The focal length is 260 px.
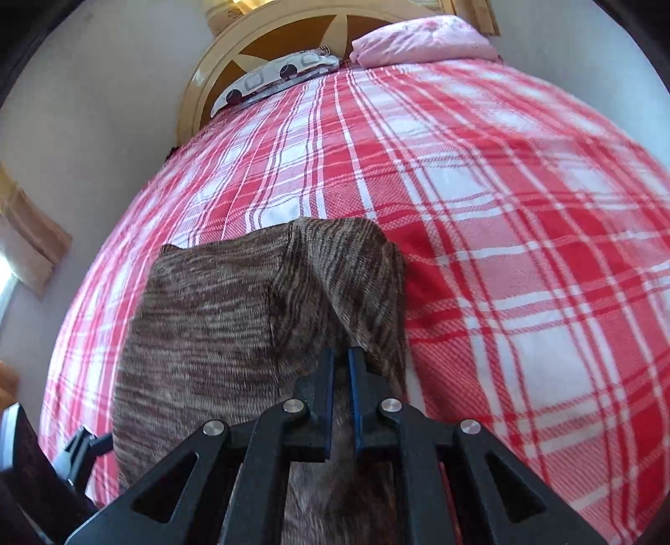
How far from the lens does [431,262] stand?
15.9 centimetres

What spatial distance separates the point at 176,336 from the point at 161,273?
7.3cm

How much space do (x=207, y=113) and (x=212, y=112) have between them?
43.4 centimetres

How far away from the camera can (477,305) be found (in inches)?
5.23

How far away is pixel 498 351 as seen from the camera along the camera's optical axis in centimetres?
11.4

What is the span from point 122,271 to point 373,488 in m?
0.49

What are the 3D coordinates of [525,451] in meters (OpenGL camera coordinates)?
(0.088, -0.076, -0.078)

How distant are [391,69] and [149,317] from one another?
0.91m

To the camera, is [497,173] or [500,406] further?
[497,173]

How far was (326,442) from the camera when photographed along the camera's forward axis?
0.205ft

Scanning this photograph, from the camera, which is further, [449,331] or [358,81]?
[358,81]

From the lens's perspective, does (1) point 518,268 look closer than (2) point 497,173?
Yes

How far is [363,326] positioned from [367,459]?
0.222 feet

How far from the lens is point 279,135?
0.42 meters

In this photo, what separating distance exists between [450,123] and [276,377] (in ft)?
1.15

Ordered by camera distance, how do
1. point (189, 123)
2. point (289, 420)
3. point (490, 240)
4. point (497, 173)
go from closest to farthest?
point (289, 420)
point (490, 240)
point (497, 173)
point (189, 123)

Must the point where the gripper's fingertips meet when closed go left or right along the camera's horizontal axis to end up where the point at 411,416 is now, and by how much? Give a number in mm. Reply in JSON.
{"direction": "right", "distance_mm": 21}

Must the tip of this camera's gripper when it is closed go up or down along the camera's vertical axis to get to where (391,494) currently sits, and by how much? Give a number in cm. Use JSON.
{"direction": "down", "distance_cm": 4.8}

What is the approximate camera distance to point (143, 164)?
1.45 metres

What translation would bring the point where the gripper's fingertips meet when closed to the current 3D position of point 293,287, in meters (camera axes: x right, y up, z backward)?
(-0.025, 0.037, -0.012)

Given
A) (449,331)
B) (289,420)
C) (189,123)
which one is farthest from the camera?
(189,123)

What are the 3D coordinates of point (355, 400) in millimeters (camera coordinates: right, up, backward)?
(6, -36, -78)

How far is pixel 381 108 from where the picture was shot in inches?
13.98

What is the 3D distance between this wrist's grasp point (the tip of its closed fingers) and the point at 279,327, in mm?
36

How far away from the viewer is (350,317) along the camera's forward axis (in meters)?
0.12

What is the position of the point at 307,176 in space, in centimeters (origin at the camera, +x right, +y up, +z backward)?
(-3.5, 12.9, -27.7)

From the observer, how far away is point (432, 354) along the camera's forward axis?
0.12 metres
